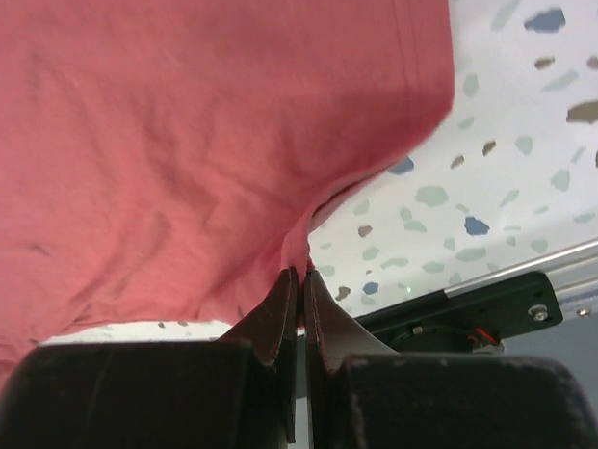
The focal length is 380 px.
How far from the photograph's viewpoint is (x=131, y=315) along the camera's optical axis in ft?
1.033

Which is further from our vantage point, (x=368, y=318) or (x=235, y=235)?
(x=368, y=318)

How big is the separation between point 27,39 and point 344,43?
136 millimetres

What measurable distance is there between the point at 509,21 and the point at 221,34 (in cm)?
11.9

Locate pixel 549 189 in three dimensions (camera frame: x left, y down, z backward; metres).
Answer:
(-0.144, -0.020, -0.214)

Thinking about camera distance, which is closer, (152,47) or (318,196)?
(152,47)

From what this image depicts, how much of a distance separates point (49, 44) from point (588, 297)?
1.230 feet

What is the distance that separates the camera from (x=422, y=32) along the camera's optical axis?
0.511ft

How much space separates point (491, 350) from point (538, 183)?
0.217 m

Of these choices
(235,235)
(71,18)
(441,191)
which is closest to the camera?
(71,18)

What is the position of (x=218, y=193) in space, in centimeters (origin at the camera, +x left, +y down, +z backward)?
(4.6, -1.8, -21.9)

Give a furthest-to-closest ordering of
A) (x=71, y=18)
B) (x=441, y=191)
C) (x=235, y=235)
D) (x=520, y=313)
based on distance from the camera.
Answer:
1. (x=520, y=313)
2. (x=235, y=235)
3. (x=441, y=191)
4. (x=71, y=18)

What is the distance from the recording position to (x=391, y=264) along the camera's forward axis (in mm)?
267

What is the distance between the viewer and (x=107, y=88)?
0.180 meters

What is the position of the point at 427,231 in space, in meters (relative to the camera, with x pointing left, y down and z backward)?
(-0.082, 0.005, -0.242)

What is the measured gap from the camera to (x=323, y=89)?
17.4 cm

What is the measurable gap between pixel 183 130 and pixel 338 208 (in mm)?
98

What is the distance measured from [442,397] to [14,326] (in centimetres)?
40.3

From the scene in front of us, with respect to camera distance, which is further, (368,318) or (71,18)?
(368,318)

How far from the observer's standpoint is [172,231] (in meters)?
0.240

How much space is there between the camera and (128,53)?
0.553ft

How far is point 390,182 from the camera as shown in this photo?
215 mm

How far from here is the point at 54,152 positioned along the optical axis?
0.205 m
